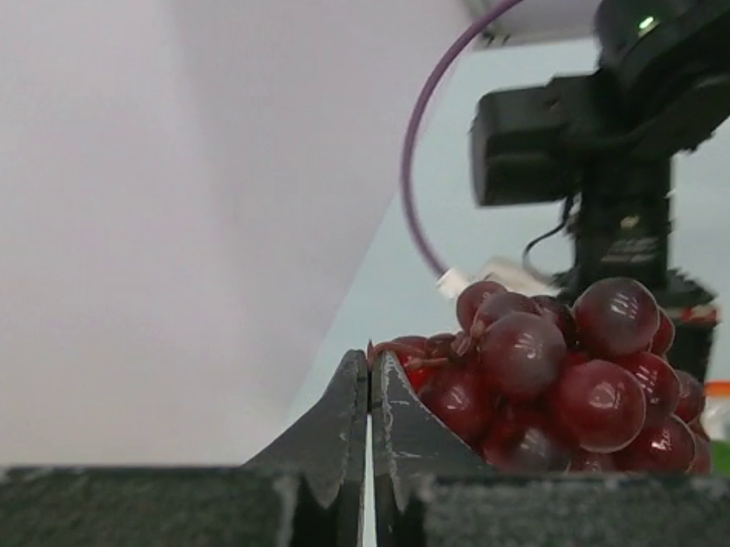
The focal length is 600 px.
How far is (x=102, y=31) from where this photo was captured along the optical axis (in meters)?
0.582

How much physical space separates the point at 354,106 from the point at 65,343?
47.7 centimetres

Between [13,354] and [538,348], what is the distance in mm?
555

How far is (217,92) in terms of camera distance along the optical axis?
0.680 m

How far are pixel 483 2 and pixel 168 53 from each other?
0.573m

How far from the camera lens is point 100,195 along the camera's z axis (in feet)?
1.965

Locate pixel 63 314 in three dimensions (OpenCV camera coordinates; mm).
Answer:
(-293, 40, 587)

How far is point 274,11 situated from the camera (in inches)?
28.38

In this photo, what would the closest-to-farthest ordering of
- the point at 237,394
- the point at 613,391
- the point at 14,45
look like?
the point at 613,391
the point at 14,45
the point at 237,394

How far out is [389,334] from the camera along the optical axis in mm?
811

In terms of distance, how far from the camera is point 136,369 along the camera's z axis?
650 millimetres

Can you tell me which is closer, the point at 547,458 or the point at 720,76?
the point at 547,458

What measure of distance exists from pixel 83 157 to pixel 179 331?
211 millimetres

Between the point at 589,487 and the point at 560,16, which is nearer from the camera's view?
the point at 589,487

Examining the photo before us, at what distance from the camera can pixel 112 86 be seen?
0.595 meters

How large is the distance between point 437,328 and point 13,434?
18.94 inches

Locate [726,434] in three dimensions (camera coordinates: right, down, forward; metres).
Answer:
(0.279, 0.124, 0.449)

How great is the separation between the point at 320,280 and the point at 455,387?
0.681 metres

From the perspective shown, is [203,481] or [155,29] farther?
[155,29]

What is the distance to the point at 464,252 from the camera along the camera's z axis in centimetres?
80.9

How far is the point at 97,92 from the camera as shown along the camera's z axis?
58.5 cm

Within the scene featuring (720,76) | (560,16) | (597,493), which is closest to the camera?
(597,493)

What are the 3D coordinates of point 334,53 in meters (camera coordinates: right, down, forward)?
(-0.040, -0.288, 0.796)
